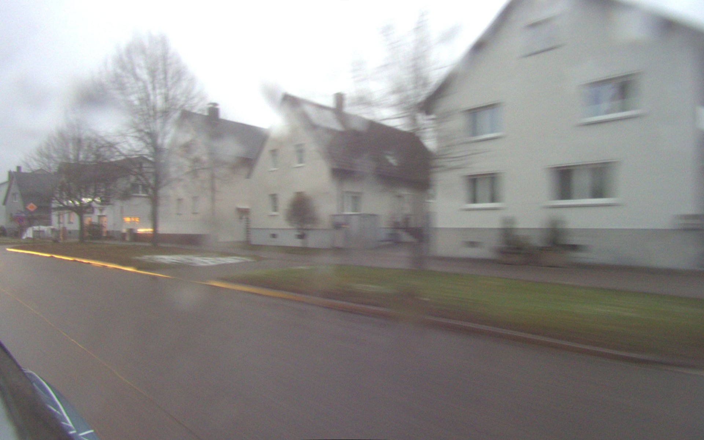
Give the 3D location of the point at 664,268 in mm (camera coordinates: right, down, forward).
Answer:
(9094, 1374, 10458)

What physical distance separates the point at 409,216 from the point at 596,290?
18589 mm

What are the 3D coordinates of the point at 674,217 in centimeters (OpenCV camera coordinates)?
(957, -4, 1067)

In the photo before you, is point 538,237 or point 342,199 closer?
point 538,237

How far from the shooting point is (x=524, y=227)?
13.4 meters

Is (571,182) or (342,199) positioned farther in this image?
(342,199)

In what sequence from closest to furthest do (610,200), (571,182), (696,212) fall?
1. (696,212)
2. (610,200)
3. (571,182)

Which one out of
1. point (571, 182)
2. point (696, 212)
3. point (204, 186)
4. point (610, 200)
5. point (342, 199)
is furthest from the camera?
point (204, 186)

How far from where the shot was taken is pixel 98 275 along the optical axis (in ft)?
37.0

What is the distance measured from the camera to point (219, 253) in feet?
57.3

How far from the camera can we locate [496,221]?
14170 millimetres

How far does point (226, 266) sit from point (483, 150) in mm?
10736

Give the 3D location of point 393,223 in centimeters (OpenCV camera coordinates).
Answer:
(316, 28, 2436)

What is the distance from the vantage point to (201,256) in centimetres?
1585

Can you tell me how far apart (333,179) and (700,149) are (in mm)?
14891

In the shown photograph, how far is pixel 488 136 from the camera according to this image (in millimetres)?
14348

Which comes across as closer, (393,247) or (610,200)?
(610,200)

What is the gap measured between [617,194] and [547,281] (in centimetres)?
594

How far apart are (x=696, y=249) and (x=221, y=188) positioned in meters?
27.0

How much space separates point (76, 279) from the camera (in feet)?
34.0

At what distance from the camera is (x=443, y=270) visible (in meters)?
9.93

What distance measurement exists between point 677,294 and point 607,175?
21.2 ft

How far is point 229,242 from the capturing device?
25990 millimetres
